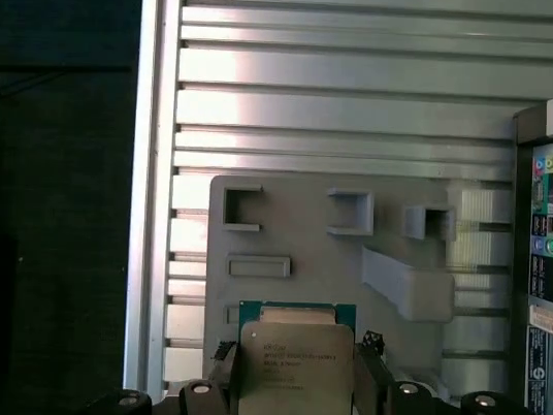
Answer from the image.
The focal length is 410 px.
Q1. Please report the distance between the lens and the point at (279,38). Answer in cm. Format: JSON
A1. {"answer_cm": 37.9}

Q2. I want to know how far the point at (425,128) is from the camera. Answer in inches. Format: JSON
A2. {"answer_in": 15.0}

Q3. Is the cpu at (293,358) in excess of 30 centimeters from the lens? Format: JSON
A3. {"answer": false}

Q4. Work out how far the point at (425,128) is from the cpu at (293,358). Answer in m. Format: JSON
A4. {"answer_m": 0.293}

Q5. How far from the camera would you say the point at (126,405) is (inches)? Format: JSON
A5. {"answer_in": 4.1}

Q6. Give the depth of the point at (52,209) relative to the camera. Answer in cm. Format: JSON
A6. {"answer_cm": 120.9}

